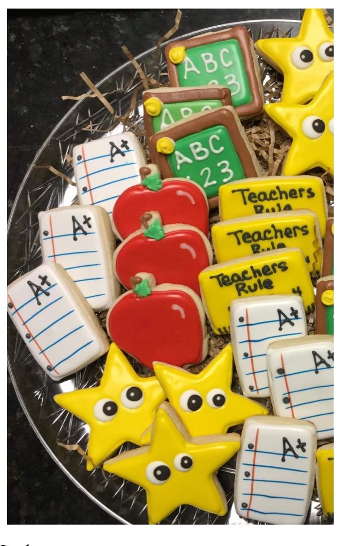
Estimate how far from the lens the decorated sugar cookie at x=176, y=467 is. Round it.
61 centimetres
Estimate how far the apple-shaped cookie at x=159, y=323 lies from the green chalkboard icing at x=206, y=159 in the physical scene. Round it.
13 centimetres
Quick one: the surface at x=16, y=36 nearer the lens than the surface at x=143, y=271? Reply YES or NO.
NO
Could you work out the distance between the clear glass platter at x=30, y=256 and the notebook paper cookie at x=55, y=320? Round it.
7 centimetres
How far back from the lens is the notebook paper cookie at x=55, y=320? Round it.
64 centimetres
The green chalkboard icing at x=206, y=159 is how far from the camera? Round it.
63 centimetres
